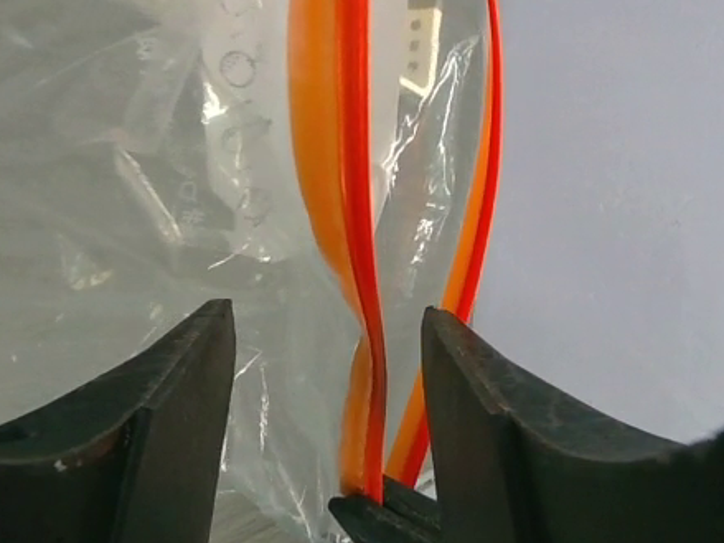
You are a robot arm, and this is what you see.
Between the spot at pixel (521, 481) and the spot at pixel (693, 93), the lens is nearest to the spot at pixel (521, 481).
The photo places the spot at pixel (291, 217) at a depth of 45 cm.
Measured in 3D, the distance from the spot at pixel (353, 84) to the spot at pixel (160, 258) is 24 cm.
The distance separating the spot at pixel (225, 268) and the spot at pixel (693, 93) is roughly 60 cm.
The spot at pixel (160, 258) is at a depth of 35 cm.
The estimated depth of the spot at pixel (353, 84) from the camera is 14 cm.
Between the spot at pixel (5, 337) and the spot at pixel (225, 268), the nearer to the camera turns out to be the spot at pixel (5, 337).
The straight-line distance between the spot at pixel (5, 337) and the spot at pixel (291, 217) is 21 cm.
